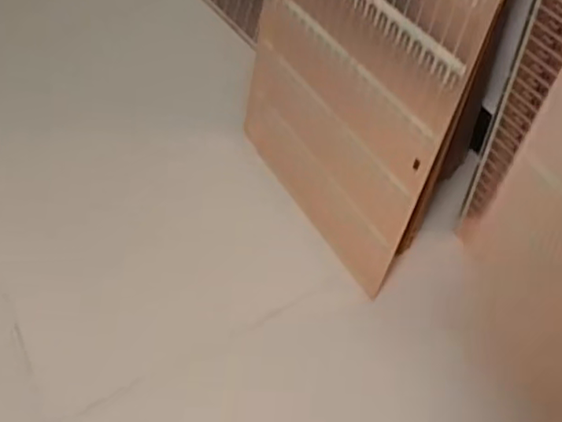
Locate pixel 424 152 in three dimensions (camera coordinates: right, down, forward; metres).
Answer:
(0.163, -0.066, 0.685)

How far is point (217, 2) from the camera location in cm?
129.1

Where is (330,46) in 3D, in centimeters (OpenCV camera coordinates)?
(6.7, -21.0, 79.7)

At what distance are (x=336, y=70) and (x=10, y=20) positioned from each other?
4.868ft

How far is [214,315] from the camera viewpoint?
89.8 cm

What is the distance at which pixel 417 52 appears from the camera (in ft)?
2.184

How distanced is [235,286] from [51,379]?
0.253 meters

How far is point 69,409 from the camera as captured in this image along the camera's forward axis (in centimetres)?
82.2

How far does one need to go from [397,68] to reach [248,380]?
46.7cm

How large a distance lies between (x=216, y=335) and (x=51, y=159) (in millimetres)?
510

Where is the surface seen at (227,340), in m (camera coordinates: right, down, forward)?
(-0.068, 0.179, 0.886)

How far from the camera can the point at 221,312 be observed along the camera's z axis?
90.1 cm

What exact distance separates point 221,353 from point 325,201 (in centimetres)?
25.4

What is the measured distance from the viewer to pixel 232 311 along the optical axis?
0.900 meters

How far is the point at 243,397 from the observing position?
34.26 inches

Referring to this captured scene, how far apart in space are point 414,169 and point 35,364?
1.730 ft

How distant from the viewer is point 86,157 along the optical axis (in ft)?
4.039

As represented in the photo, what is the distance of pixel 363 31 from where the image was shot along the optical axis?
2.418ft
